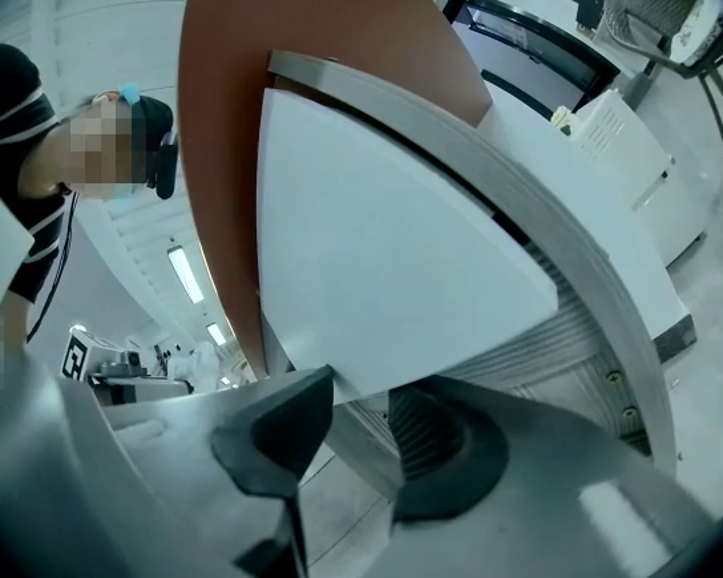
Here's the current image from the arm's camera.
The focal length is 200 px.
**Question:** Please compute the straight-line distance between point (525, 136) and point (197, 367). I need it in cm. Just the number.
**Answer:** 53.5

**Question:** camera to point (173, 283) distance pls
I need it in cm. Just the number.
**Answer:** 212.6

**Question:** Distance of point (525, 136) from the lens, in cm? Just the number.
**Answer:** 22.2

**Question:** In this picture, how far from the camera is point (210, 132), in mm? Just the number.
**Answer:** 66

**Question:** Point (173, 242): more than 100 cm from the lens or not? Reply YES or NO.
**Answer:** YES

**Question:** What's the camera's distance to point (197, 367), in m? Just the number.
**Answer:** 0.145

